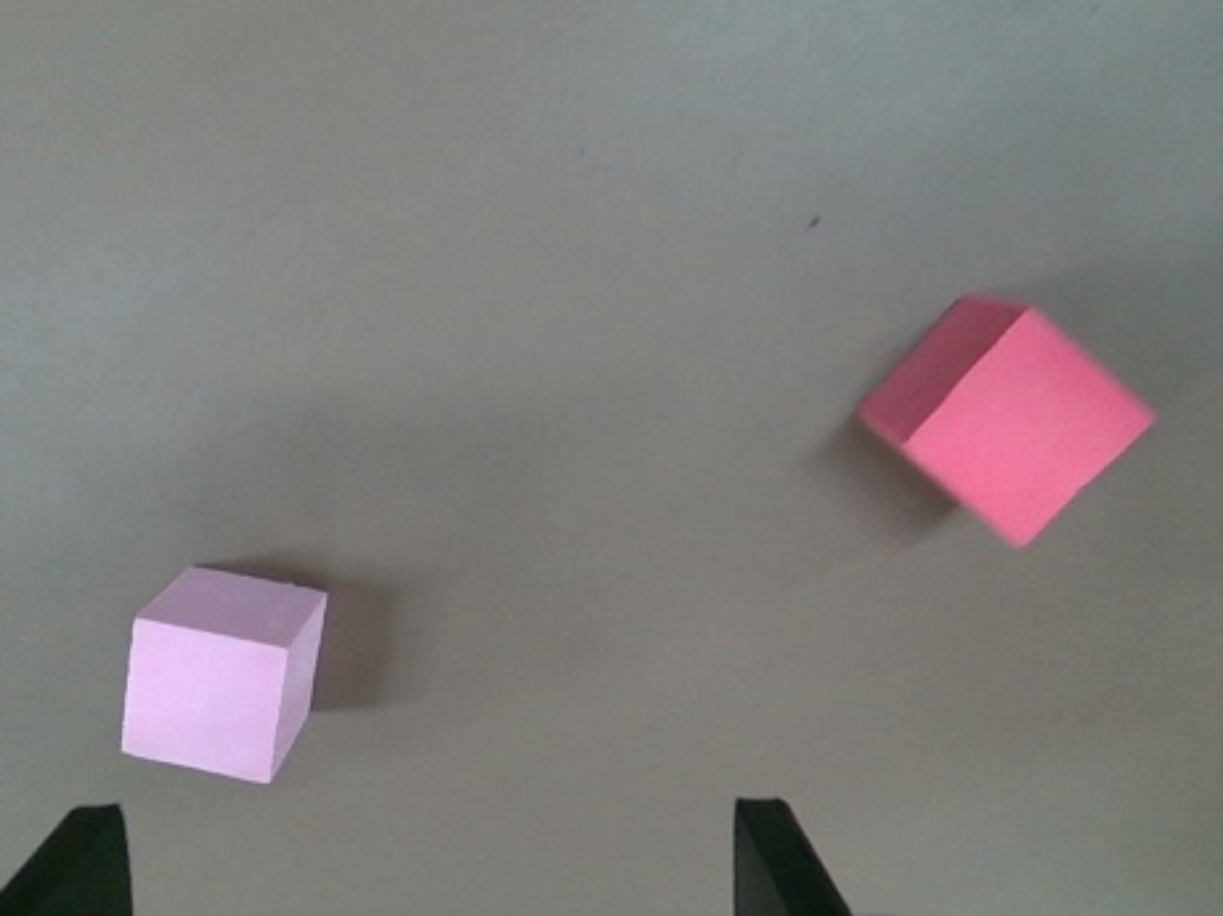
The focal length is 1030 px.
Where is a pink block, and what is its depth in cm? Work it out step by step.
Location: (998, 404)
Opposite edges: (920, 340), (1086, 484)
Size in pixels = √((1086 - 920)² + (484 - 340)²) = 220 px
True size ≈ 7.9 cm
Depth = focal length × true size / size in pixels = 1030 × 7.9 / 220 = 37.0 cm
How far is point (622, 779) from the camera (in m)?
0.455
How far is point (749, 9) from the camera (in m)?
0.381
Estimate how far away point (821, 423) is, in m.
0.414
